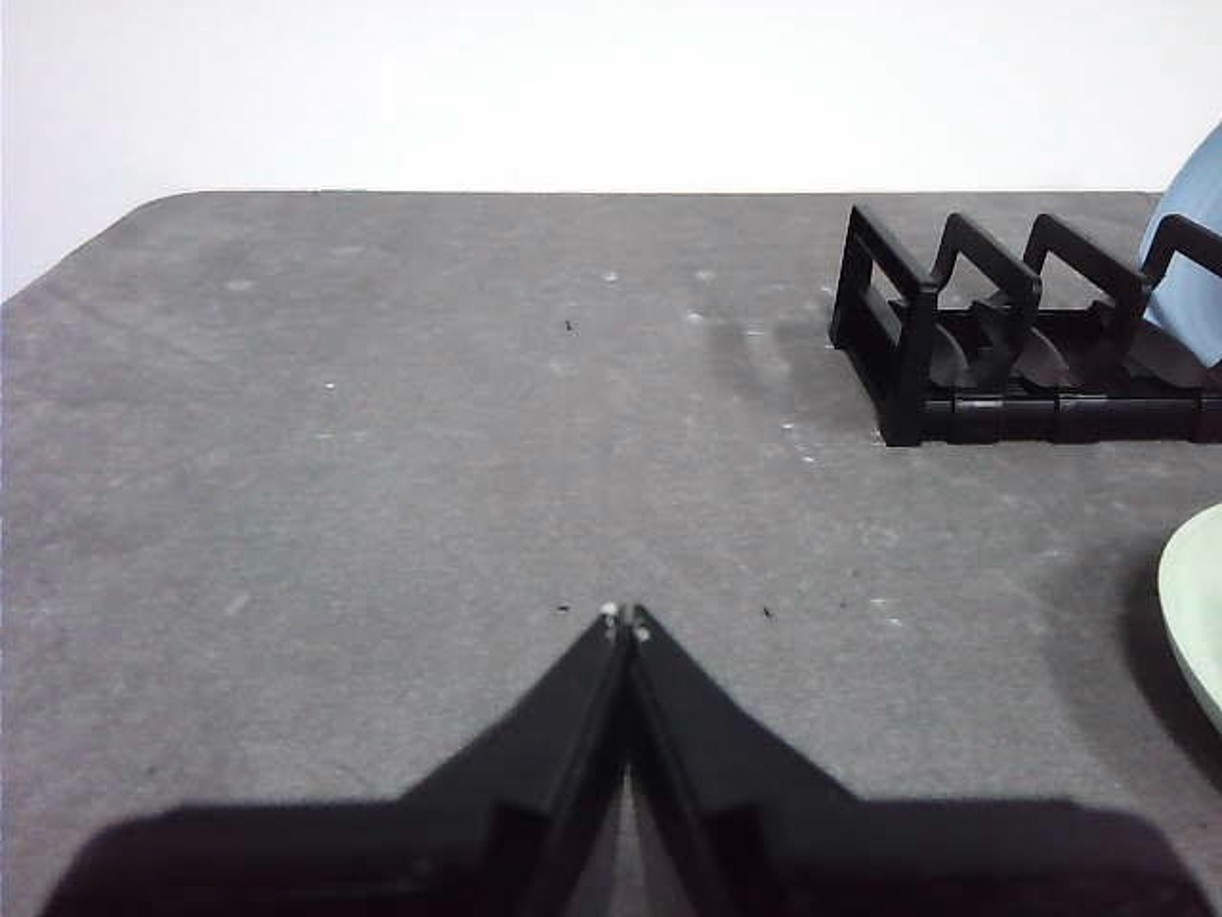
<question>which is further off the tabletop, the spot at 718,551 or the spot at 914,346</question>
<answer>the spot at 914,346</answer>
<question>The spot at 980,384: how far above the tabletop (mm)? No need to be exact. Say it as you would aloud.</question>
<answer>twenty-four millimetres</answer>
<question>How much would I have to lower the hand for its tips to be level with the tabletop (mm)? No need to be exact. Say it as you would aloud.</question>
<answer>one hundred nineteen millimetres</answer>
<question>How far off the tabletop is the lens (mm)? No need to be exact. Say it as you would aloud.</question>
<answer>two hundred thirteen millimetres</answer>
